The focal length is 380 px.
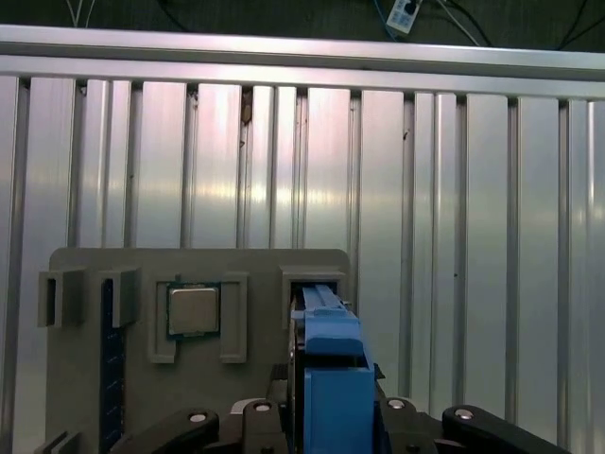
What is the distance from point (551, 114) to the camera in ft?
0.927

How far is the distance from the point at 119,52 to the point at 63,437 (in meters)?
0.270

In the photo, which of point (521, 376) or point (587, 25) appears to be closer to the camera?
point (521, 376)

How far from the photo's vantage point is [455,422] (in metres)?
0.106

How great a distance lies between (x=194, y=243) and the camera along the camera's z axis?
10.51 inches

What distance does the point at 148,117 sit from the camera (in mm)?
271

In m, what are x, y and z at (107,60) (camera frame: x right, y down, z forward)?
(-0.141, -0.125, 0.272)

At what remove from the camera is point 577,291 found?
0.278 metres

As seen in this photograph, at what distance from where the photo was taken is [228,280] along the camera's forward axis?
0.252 metres

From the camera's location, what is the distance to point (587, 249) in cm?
28.0

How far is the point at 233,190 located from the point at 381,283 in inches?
4.99

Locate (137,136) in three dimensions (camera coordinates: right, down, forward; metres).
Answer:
(-0.119, -0.069, 0.274)

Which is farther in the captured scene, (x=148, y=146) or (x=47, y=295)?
(x=148, y=146)

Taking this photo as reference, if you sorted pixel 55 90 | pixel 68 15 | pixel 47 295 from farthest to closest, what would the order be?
1. pixel 68 15
2. pixel 55 90
3. pixel 47 295

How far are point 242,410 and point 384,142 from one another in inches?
8.58

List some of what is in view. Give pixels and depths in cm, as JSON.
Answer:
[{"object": "memory stick", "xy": [107, 369], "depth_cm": 23.7}, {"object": "disk", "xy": [330, 378], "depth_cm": 11.3}, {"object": "processor chip", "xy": [193, 309], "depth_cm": 24.9}]

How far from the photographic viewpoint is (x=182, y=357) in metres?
0.256

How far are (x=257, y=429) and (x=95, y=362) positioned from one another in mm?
188
